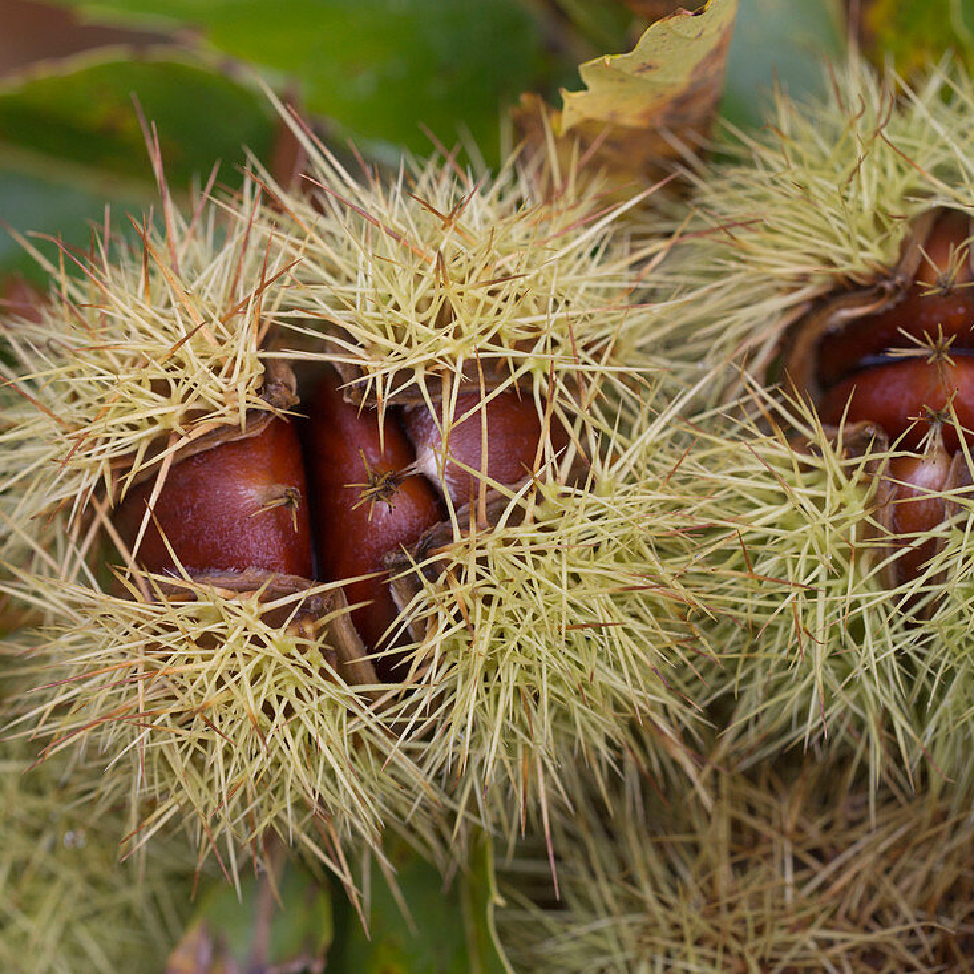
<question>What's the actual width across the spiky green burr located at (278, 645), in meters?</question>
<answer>0.069 meters</answer>
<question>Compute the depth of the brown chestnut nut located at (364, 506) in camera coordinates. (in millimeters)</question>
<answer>124 millimeters</answer>
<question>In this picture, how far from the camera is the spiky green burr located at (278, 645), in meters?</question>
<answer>0.118 meters</answer>
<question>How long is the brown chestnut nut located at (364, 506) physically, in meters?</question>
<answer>0.028 meters</answer>
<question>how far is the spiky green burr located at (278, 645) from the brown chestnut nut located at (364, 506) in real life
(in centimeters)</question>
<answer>1.5 centimeters</answer>
